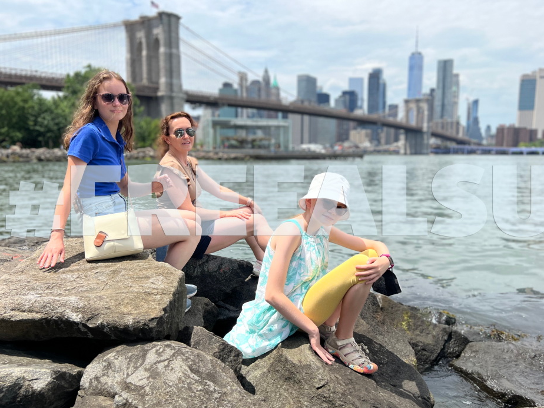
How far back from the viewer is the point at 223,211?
3.26 metres

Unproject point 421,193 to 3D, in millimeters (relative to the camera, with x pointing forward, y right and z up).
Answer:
(15767, 5580, 397)

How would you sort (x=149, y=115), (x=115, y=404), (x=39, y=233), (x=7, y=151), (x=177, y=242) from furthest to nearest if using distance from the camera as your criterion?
(x=149, y=115) → (x=7, y=151) → (x=39, y=233) → (x=177, y=242) → (x=115, y=404)

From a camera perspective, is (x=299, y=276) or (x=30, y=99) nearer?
(x=299, y=276)

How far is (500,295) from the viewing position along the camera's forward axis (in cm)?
501

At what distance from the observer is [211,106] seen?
1811 inches

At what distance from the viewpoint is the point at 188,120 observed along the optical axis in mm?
3249

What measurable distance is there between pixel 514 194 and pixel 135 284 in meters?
15.9

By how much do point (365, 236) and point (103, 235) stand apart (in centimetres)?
609

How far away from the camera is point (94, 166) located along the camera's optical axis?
2478mm

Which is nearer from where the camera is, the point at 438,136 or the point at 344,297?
the point at 344,297

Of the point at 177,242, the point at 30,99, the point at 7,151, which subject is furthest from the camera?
the point at 30,99

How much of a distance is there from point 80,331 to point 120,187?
1.14 m

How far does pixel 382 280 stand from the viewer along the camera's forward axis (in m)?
2.35

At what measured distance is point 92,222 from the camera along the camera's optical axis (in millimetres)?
2328

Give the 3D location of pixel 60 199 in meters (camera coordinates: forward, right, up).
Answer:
(2.37, -1.17, 0.03)

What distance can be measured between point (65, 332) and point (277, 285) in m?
1.03

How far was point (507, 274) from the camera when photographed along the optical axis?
5.84 m

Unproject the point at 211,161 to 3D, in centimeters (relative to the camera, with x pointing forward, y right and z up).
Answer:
(4236, -599, 428)

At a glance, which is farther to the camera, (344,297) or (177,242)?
(177,242)

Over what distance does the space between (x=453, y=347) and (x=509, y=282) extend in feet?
8.54

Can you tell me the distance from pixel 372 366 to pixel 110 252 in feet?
5.08

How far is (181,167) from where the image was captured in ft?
10.3
